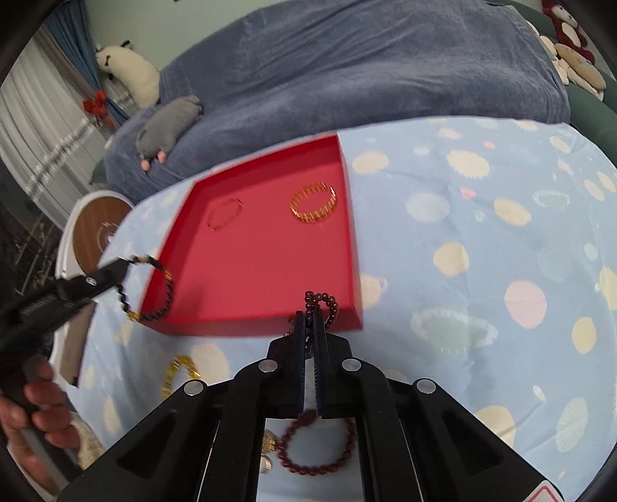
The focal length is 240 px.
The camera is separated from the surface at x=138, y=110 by 118.3 cm.
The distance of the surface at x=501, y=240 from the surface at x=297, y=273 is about 20.9 cm.
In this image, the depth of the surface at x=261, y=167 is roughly 32.8 cm.
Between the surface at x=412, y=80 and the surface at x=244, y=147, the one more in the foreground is the surface at x=412, y=80.
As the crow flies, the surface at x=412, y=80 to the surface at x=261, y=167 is 67.4 cm.
